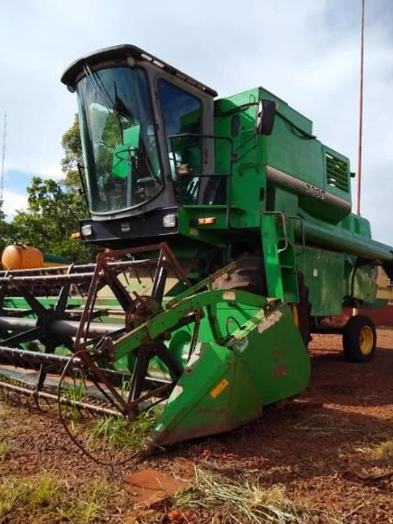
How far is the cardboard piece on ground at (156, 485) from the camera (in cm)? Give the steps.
Edges: (135, 500), (186, 480)
True size: about 26.4 cm
Size in pixels = sqrt((186 - 135)^2 + (500 - 480)^2) = 55 px
Focal length: about 470 px
Distance from the camera = focal length * true size / size in pixels = 470 * 26.4 / 55 = 225.6 cm
